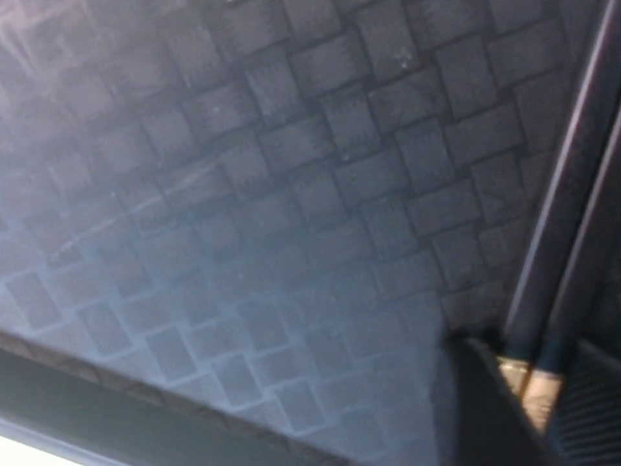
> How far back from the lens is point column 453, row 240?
roughly 113 millimetres
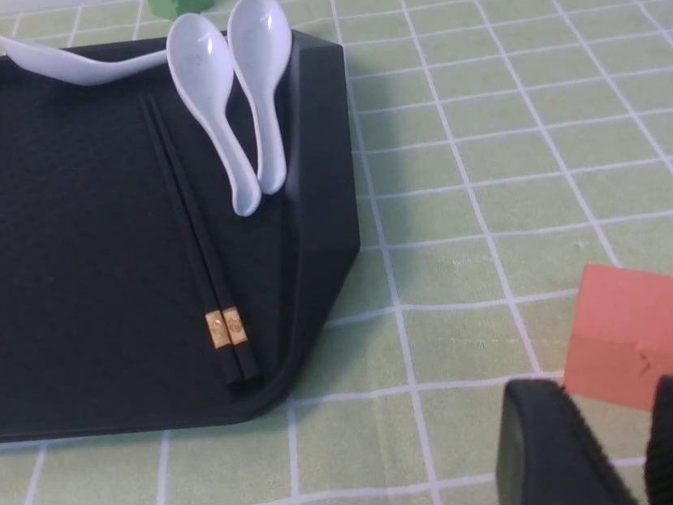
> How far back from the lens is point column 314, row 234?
roughly 308 millimetres
